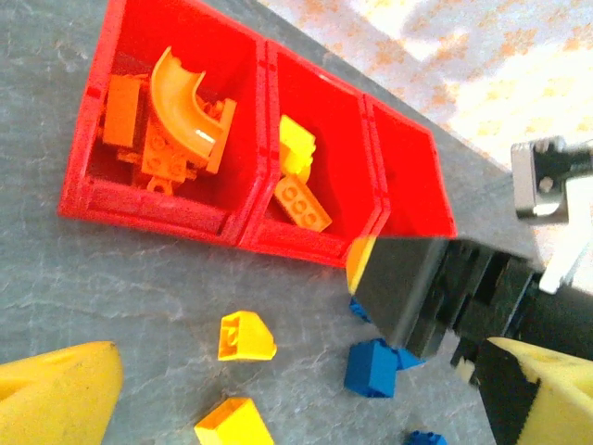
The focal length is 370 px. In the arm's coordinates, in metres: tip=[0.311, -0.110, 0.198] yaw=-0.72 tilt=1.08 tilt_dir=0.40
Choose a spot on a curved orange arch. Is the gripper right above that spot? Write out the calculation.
Curved orange arch: pixel (181, 93)
Where the gripper would land: (114, 387)
Gap right in the picture ≈ -0.007 m (measured in the arm's xy plane; from this camera angle, the point appears right of the landing spot)
Gap up in the picture ≈ 0.196 m
Picture right, in the arm's axes = (cos(yaw), sin(yaw)) = (cos(-0.72), sin(-0.72)) = (0.752, -0.659)
Picture up, in the arm's axes = (-sin(yaw), cos(yaw)) = (0.659, 0.752)
Move = gap right × picture right + gap up × picture up = -0.007 × (0.752, -0.659) + 0.196 × (0.659, 0.752) = (0.124, 0.152) m
New position = tip + move = (0.311, -0.110) + (0.124, 0.152) = (0.435, 0.042) m
Distance to move = √(0.124² + 0.152²) = 0.196 m
Lined up (within 0.02 m)? 0.196 ≥ 0.02, so no
